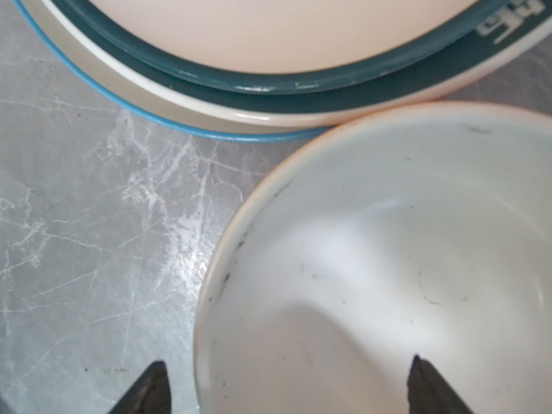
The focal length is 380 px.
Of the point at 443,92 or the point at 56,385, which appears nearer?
the point at 443,92

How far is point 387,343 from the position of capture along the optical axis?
139 millimetres

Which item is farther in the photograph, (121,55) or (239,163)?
(239,163)

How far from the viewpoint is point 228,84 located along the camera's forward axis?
102 millimetres

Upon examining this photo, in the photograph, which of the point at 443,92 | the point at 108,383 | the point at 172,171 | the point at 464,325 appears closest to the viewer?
the point at 443,92

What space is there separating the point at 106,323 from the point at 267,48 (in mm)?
133

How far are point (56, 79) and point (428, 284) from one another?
16.3cm

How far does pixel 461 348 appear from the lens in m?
0.132

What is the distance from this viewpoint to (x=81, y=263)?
16.9 cm

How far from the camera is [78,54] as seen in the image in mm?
111

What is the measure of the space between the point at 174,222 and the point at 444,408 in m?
0.112

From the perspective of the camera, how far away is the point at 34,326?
18.0cm

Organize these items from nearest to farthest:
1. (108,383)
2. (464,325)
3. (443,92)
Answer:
(443,92) < (464,325) < (108,383)

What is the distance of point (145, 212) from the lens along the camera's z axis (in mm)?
158

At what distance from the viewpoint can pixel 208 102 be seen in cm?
10.3

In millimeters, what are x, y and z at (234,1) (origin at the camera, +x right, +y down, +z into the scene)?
(-12, -54, 101)

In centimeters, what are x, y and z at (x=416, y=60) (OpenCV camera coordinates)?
(3.4, -3.4, 8.9)

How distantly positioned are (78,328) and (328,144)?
14.8 centimetres

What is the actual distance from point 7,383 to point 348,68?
20.4 cm

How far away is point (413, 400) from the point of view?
0.096 metres

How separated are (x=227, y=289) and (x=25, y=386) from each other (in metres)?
0.146

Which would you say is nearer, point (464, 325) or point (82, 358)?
point (464, 325)

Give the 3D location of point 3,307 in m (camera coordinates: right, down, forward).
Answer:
(-0.123, 0.042, 0.181)
